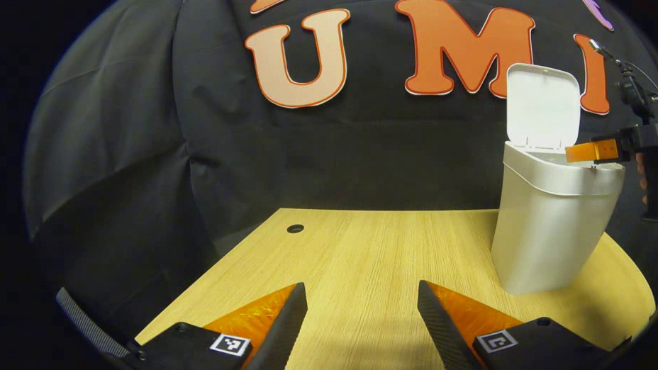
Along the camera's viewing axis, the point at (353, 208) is 69.6 centimeters out.
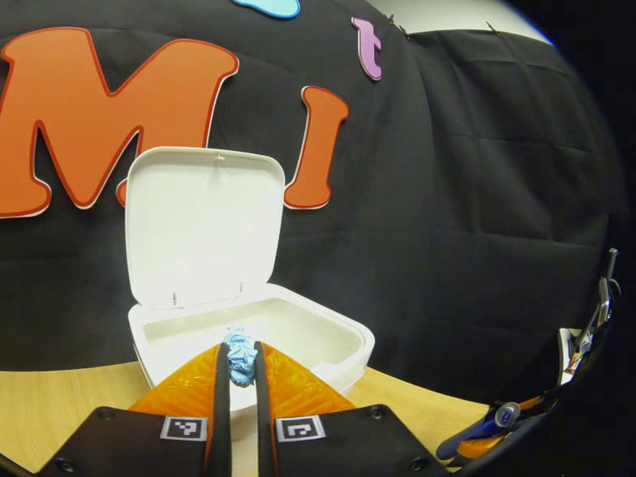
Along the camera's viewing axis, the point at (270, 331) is 33.3 centimeters out.
